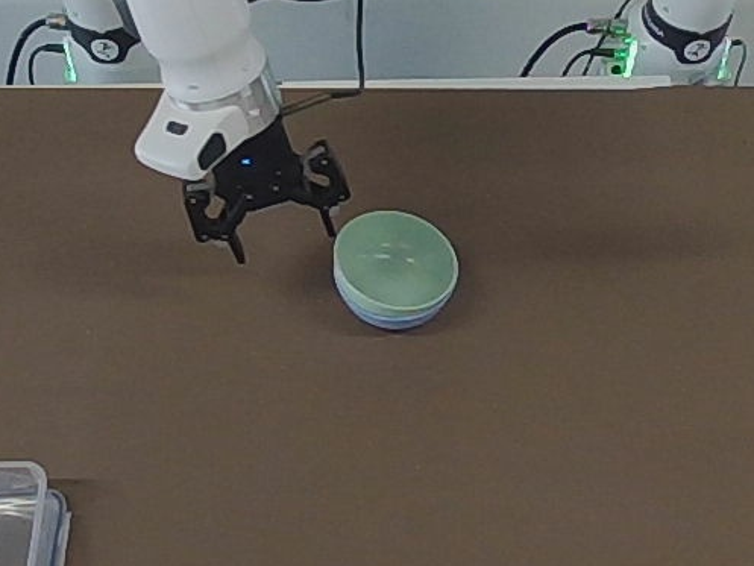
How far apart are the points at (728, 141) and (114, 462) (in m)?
0.84
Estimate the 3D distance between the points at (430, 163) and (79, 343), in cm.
46.9
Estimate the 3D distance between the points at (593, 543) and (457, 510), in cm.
13.4
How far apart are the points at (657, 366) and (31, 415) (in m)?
0.66
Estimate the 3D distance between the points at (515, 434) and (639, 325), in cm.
20.1
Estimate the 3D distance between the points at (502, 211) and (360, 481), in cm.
38.3
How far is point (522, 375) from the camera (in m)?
1.00
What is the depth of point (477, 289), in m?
1.06
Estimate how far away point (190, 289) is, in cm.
105.4
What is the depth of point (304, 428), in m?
0.96
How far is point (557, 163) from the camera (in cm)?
117.6
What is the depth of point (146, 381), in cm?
98.6
